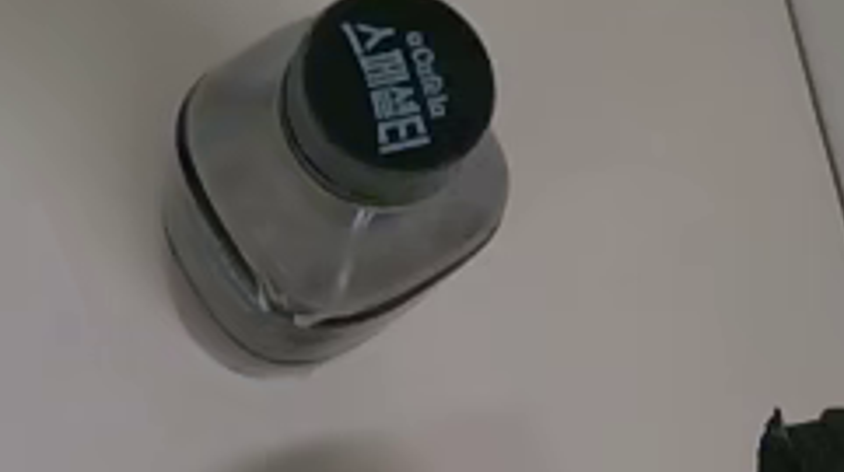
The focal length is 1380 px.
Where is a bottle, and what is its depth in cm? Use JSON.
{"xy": [344, 176], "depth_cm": 26.3}
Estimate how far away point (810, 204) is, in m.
0.466
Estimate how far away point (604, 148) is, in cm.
45.2
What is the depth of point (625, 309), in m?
0.444
